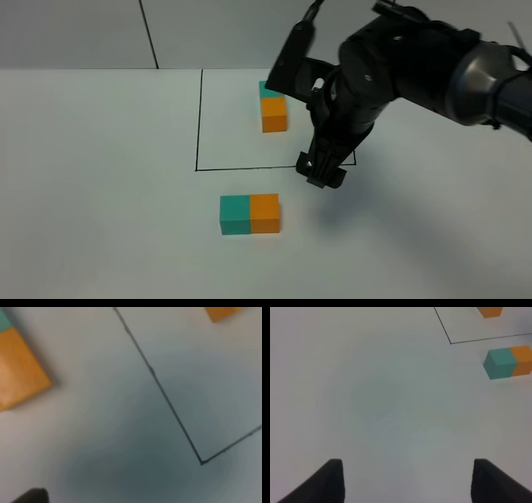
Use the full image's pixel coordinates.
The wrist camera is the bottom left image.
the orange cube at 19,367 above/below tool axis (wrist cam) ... 3 cm up
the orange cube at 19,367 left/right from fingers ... 9 cm left
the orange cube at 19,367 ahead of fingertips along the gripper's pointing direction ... 9 cm
